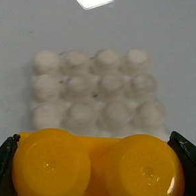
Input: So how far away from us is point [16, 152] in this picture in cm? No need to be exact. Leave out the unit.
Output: 9
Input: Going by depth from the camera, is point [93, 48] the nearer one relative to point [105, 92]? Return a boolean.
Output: false
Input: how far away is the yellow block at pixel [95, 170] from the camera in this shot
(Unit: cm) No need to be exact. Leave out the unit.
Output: 10
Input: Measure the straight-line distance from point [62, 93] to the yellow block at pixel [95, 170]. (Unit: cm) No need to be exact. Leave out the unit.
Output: 17
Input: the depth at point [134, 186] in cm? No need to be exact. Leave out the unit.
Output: 9
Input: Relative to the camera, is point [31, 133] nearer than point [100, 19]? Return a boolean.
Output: true
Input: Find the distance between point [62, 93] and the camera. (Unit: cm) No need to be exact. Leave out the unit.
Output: 26
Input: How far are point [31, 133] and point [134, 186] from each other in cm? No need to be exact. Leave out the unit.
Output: 4
